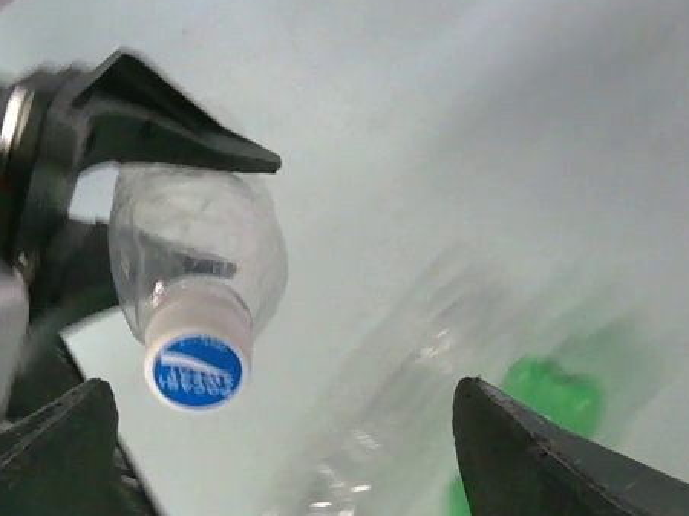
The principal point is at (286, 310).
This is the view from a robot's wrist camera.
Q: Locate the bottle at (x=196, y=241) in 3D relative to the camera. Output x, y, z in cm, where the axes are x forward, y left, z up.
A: (22.0, 3.0, 2.3)
